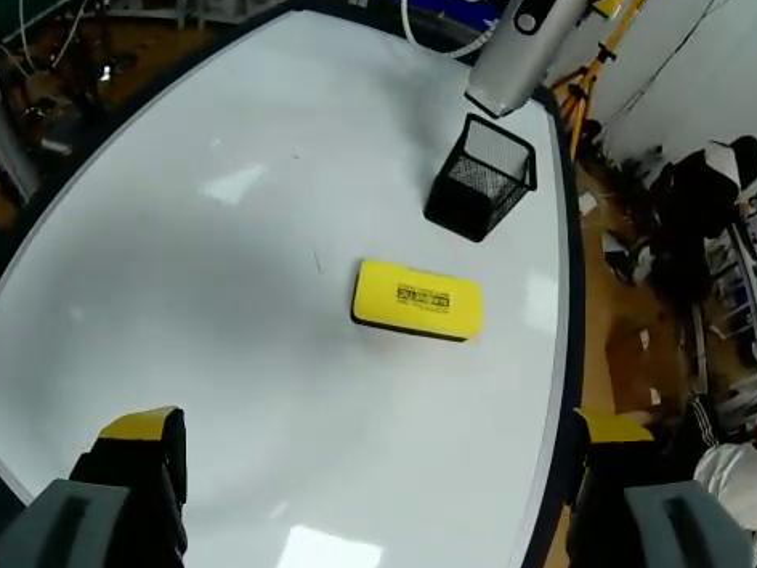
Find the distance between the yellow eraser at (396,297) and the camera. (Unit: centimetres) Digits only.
27.4
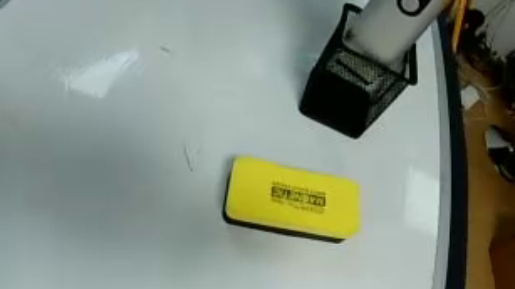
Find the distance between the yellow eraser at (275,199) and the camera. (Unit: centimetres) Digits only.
27.3
